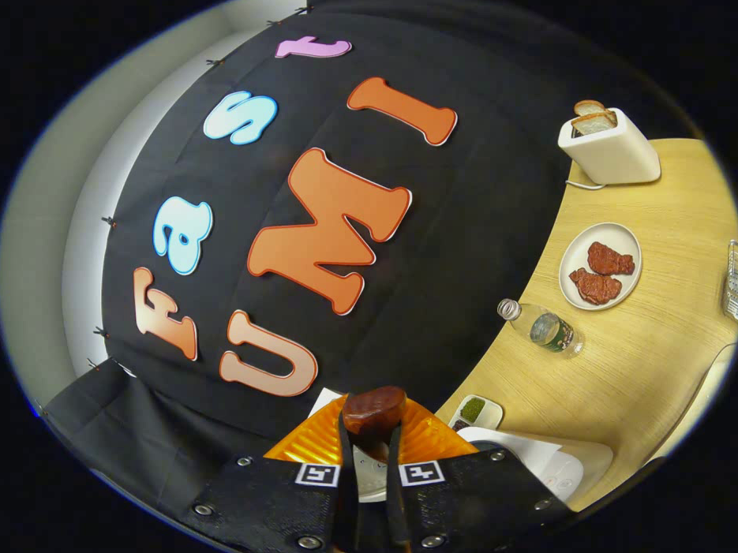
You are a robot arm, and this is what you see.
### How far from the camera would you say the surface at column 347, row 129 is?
About 540 mm.

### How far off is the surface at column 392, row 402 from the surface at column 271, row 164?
approx 650 mm

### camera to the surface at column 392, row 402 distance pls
Approximately 93 mm.

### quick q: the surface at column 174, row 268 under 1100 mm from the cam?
yes

